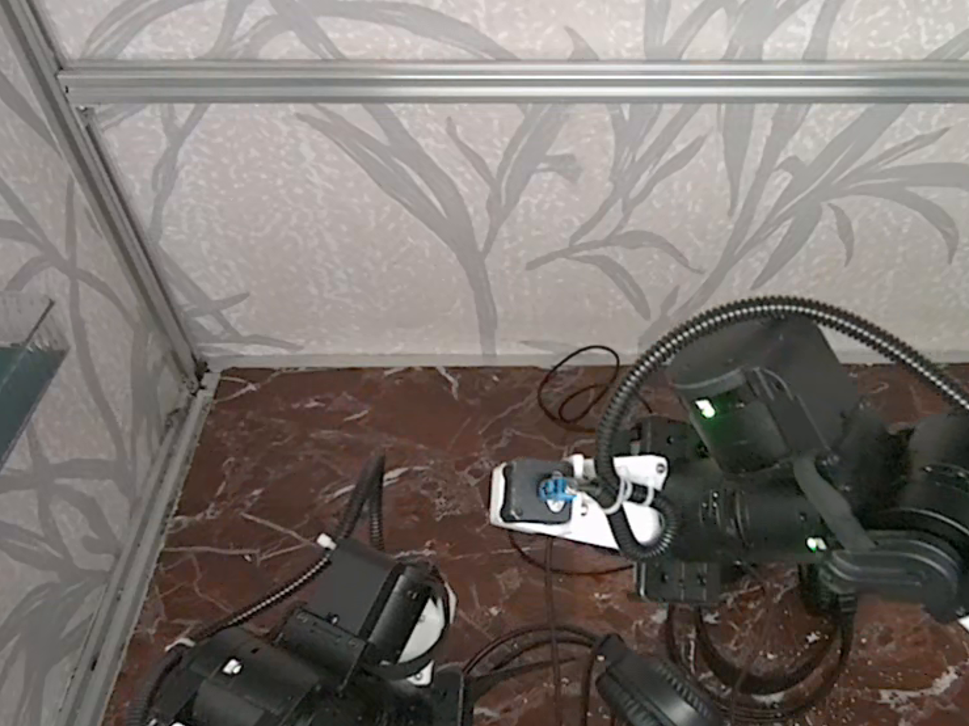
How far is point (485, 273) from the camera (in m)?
1.18
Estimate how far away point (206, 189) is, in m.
1.07
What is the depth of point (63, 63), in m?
0.94
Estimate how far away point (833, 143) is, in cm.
105.0
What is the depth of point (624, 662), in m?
0.70
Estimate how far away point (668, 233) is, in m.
1.14
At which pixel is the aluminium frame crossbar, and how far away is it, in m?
(79, 79), 0.955 m
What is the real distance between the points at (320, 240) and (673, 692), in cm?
74.0
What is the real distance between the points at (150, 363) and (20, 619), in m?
0.38
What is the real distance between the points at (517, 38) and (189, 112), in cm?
35.4
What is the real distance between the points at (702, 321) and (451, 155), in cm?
70.6
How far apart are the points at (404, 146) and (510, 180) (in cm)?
12.0
